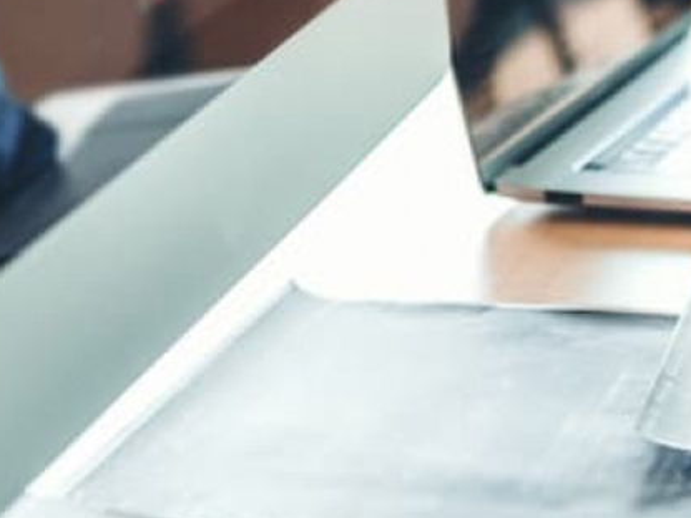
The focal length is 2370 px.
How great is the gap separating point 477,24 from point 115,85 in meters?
0.45

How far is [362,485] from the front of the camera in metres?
0.91

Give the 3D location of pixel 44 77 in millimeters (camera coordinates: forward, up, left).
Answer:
(751, 57, 93)

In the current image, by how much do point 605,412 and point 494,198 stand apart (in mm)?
291

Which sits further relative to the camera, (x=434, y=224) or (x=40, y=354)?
(x=434, y=224)

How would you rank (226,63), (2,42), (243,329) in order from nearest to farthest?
(2,42)
(226,63)
(243,329)

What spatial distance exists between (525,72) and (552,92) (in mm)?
28

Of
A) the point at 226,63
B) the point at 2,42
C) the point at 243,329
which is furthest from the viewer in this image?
the point at 243,329

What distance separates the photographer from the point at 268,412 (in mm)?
981

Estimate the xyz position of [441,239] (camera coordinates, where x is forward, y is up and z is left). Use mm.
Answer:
(1186, 10, -48)

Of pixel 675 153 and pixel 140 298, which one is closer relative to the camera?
pixel 140 298

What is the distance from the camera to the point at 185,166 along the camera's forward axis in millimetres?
839

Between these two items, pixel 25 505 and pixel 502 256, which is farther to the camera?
pixel 502 256

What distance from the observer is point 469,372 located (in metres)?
1.01

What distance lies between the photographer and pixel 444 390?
0.99 meters

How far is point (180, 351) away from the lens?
105 centimetres

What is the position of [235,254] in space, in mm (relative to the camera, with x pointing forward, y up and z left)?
(881, 2, 40)

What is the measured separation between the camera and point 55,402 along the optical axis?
0.75 meters

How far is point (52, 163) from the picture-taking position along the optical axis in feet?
2.47

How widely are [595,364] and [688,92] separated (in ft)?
1.21

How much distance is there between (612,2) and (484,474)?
1.67ft

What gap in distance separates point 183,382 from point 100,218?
0.24 meters

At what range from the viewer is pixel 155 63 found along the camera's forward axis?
82 centimetres
